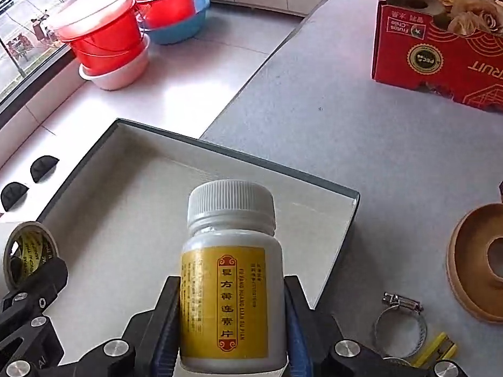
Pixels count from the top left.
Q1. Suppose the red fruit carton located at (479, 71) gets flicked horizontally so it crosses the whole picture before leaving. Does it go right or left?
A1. left

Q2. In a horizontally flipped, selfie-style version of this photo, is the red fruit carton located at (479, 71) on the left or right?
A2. left

